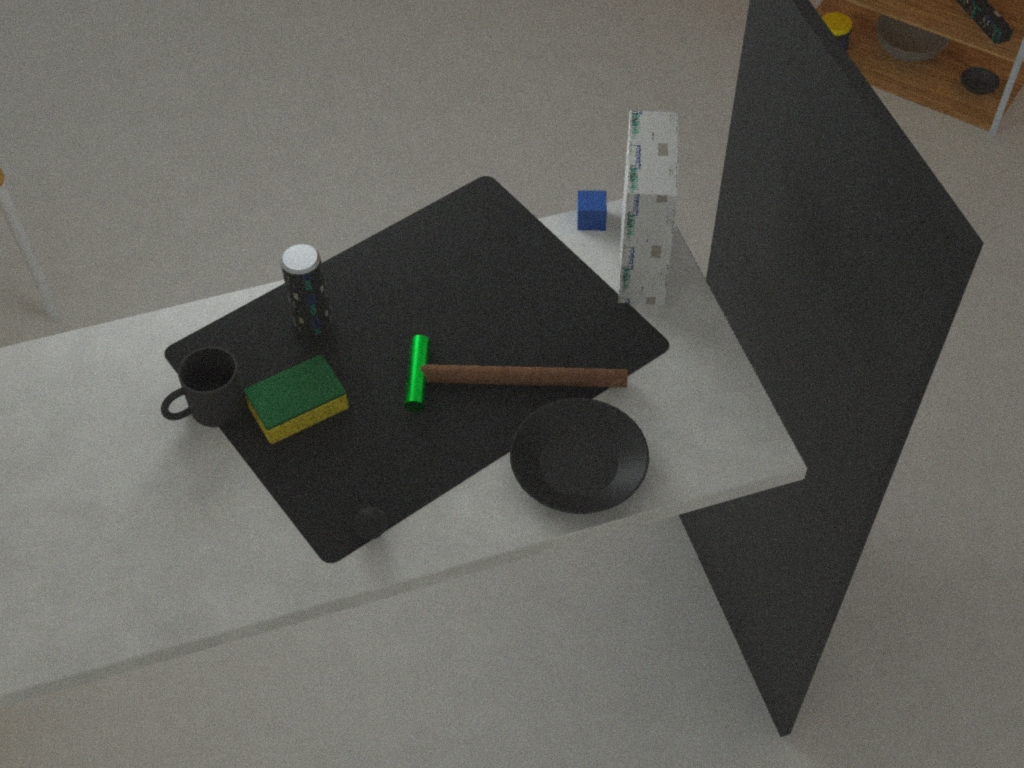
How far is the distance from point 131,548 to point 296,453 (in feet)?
0.772

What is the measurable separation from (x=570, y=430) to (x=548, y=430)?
29 millimetres

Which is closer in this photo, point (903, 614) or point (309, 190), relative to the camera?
point (903, 614)

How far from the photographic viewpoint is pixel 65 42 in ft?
12.145

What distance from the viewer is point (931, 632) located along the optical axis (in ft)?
8.536

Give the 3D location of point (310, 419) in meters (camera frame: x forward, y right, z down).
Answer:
(1.744, -0.262, 0.046)

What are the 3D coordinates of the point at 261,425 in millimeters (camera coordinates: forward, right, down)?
(1736, -324, 54)

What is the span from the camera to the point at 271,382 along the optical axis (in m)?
1.753

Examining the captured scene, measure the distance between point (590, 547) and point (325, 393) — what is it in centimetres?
110.9

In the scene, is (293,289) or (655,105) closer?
(293,289)

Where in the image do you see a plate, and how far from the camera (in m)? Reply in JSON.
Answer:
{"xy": [579, 456], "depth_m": 1.718}

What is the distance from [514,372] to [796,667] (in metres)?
0.866

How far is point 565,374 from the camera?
1771mm

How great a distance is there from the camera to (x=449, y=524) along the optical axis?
166.5 cm

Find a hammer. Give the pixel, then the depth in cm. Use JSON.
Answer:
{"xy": [495, 375], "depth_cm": 177.4}

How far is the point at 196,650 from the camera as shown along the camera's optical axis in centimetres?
159.2

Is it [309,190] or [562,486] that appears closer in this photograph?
[562,486]

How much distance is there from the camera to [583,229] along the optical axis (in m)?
1.958

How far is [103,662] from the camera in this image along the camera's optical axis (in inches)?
61.37
